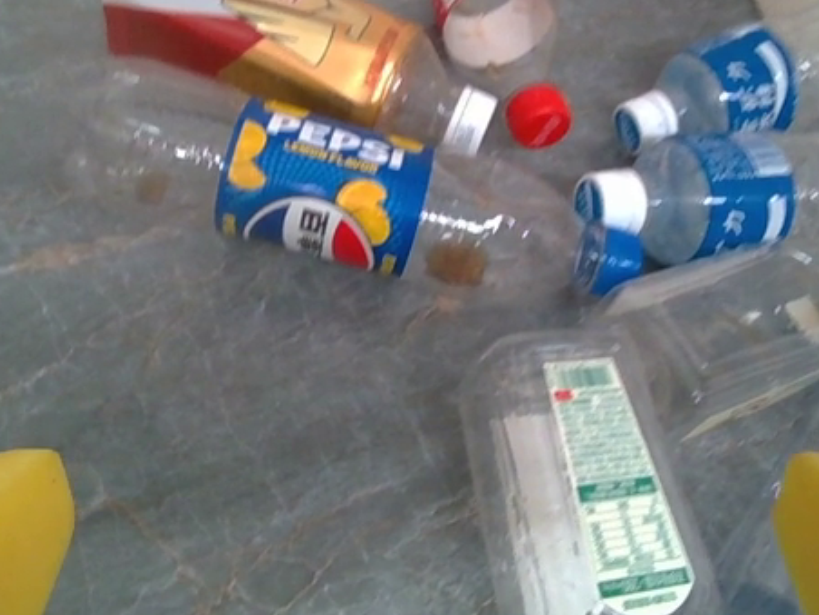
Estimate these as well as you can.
- If a person carried the red cap located at column 537, row 107 to the green-and-white label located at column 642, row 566, would they be moving it farther from the camera or closer to the camera?
- Closer.
- Looking at the picture, are the fingertips to the right or to the left of the green-and-white label?
- Left.
- Vertically in the image, from the red cap located at column 537, row 107 to the green-and-white label: up or down?
- Down.
- The red cap located at column 537, row 107 stays still: does the gripper need to go right to line up with it?
- Yes.
